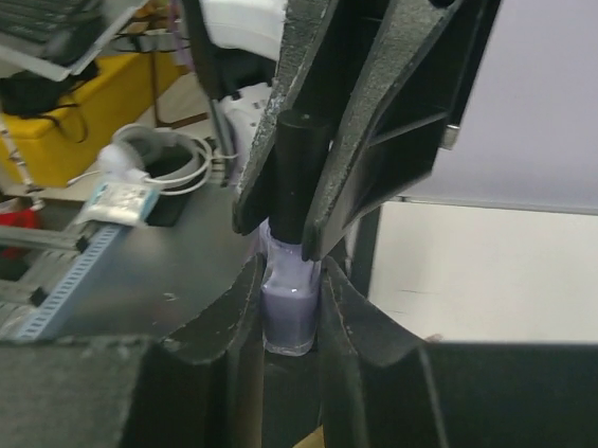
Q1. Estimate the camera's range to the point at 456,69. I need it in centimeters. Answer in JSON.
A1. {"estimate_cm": 13}

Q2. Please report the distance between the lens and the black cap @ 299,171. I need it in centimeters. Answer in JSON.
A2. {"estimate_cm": 11}

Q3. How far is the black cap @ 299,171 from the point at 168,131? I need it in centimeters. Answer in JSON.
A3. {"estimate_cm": 89}

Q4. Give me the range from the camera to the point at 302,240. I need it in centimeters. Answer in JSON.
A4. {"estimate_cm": 11}

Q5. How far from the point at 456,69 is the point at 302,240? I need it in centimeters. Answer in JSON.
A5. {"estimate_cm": 7}

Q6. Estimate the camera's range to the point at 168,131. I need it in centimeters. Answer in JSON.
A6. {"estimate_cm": 92}

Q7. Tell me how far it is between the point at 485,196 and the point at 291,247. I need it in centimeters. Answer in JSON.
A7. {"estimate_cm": 81}

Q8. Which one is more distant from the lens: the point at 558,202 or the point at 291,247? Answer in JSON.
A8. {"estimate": "point at 558,202"}

